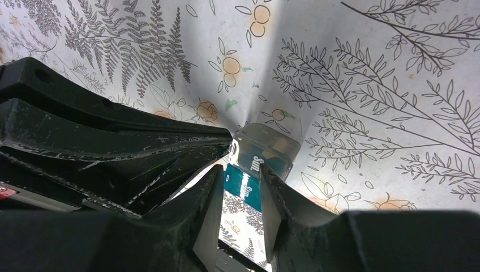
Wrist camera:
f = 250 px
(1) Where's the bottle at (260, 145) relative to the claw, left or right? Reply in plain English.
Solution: I'd say right.
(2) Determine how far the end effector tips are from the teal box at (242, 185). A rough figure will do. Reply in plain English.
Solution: About 2 cm straight-line.
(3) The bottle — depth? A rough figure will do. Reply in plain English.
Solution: Around 15 cm.
